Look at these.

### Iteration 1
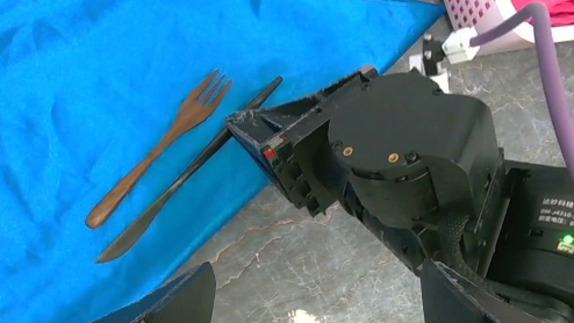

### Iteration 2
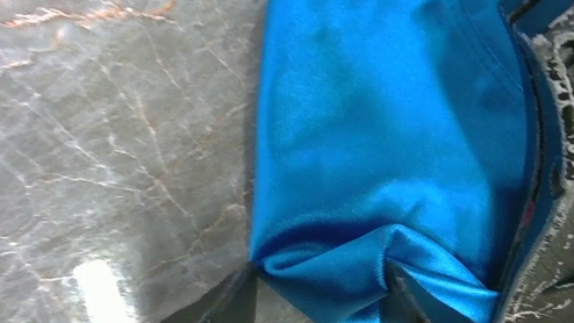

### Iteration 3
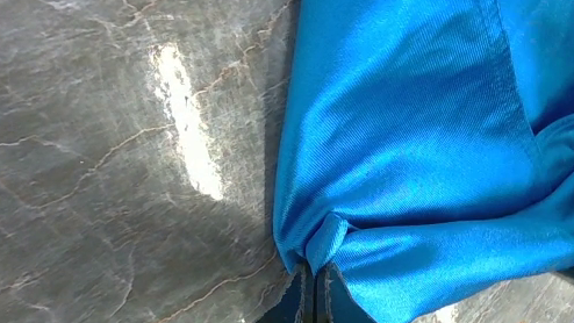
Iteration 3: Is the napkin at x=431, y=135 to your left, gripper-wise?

No

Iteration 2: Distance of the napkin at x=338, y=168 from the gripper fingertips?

3.7 cm

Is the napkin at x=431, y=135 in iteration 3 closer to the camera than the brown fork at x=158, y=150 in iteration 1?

Yes

